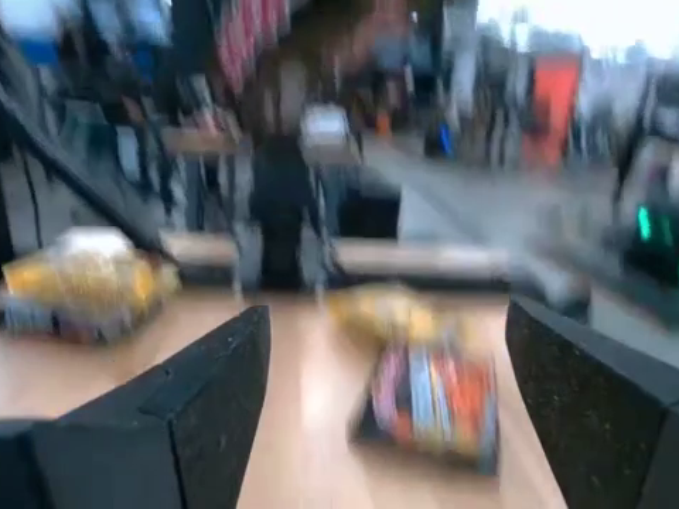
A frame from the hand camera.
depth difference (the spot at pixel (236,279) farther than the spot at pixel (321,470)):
0.267 m
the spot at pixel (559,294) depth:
0.624 m
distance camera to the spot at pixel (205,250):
0.676 m
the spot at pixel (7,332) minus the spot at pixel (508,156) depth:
-3.672 m
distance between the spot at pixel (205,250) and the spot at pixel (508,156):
3.965 m
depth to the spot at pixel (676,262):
2.725 m
